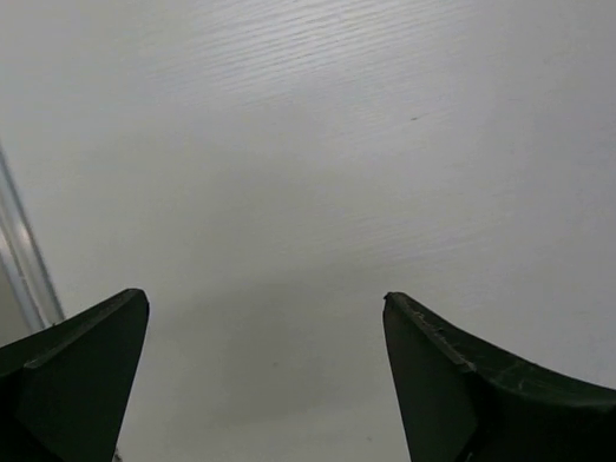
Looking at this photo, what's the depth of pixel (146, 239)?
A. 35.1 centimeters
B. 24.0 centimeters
A.
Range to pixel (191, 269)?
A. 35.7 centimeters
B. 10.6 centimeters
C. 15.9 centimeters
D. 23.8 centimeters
A.
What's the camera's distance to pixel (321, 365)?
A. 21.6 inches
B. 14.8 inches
B.
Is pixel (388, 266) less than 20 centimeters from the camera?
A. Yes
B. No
B.
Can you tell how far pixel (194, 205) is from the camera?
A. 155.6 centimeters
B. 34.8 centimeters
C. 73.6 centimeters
B.
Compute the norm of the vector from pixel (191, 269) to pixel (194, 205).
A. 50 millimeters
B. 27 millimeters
A.
